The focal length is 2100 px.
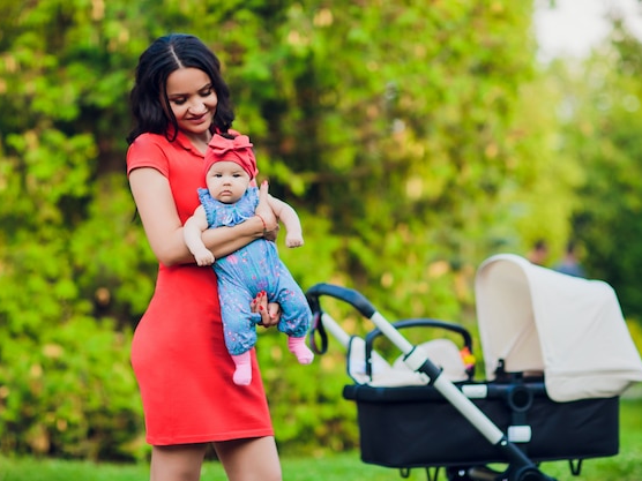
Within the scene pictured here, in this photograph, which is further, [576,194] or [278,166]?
[576,194]

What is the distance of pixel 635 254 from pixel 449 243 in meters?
10.4

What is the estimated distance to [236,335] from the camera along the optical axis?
5346 mm

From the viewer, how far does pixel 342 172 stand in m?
16.7

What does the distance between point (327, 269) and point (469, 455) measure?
7.80 meters

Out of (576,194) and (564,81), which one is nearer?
(576,194)

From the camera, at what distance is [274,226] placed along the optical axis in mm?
5492

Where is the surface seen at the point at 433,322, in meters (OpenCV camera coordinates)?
(0.45, 0.33, 8.36)

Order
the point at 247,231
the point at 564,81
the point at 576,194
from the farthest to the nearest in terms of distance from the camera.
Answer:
1. the point at 564,81
2. the point at 576,194
3. the point at 247,231

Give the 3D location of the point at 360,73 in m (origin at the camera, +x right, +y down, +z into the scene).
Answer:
(0.28, -1.19, 14.98)

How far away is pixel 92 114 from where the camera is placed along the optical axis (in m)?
15.9

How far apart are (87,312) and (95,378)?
116 cm

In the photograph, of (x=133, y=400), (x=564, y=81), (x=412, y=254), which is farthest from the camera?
(x=564, y=81)

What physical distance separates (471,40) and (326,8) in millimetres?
1775

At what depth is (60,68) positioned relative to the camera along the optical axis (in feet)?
49.3

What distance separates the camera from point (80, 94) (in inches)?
585

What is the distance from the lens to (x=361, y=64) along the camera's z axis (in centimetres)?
1486

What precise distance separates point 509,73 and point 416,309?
2.01 m

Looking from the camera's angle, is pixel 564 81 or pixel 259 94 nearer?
pixel 259 94

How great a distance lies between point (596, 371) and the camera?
25.2 ft

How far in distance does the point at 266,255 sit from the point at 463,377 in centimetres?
324

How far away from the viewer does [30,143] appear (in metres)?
14.5

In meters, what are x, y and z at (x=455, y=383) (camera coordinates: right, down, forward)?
(0.49, 0.52, 7.64)
